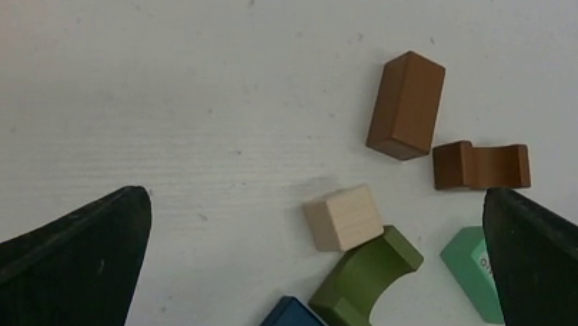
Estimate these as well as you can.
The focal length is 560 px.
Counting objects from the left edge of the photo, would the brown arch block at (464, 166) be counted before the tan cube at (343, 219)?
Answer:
No.
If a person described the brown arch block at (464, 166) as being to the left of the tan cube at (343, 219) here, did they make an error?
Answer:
Yes.
